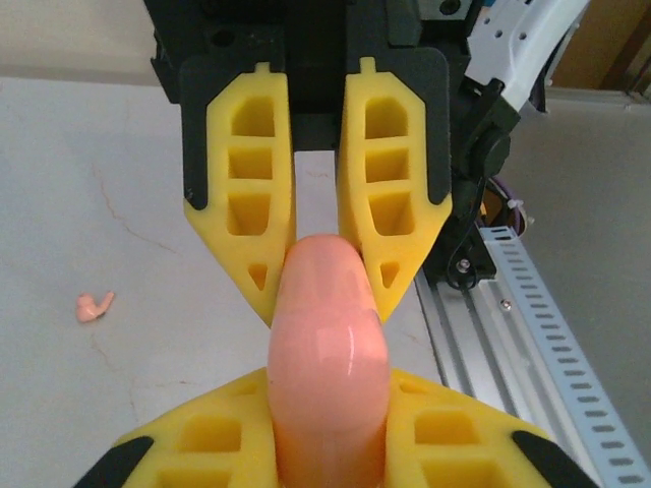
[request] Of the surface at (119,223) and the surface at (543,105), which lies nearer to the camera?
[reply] Comparing how far the surface at (119,223) and the surface at (543,105) are from the camera, the nearer is the surface at (119,223).
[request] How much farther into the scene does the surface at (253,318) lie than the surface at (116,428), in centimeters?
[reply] How much farther the surface at (253,318) is than the surface at (116,428) from the camera: 6.8 cm.
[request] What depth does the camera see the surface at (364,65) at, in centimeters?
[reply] The surface at (364,65) sits 9.8 cm from the camera.
